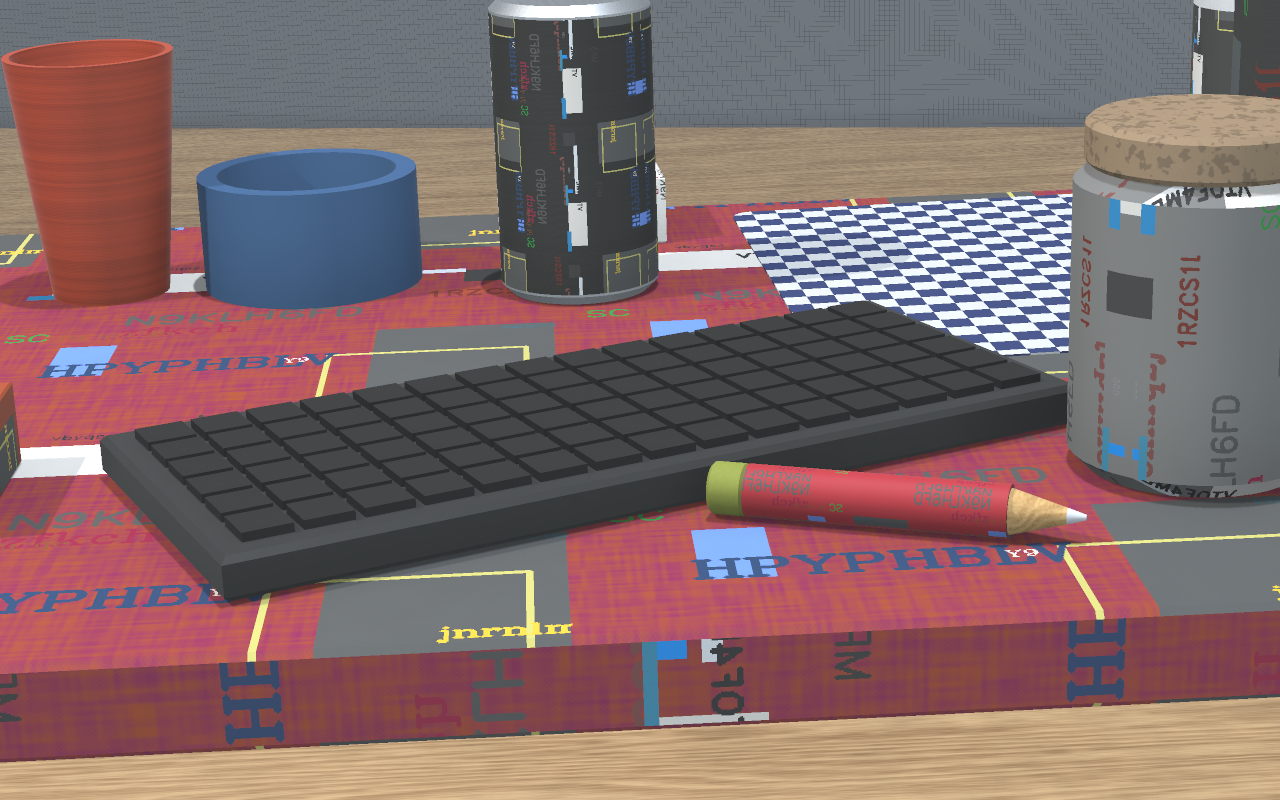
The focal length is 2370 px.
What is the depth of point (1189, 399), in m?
0.719
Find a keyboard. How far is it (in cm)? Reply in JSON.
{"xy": [560, 441], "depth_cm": 75.2}
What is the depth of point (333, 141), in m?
4.502
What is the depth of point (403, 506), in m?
0.703
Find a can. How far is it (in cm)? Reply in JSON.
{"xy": [574, 148], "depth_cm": 94.6}
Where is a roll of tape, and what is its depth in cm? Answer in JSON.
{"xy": [310, 228], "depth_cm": 96.7}
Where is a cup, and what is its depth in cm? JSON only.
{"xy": [98, 163], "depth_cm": 96.7}
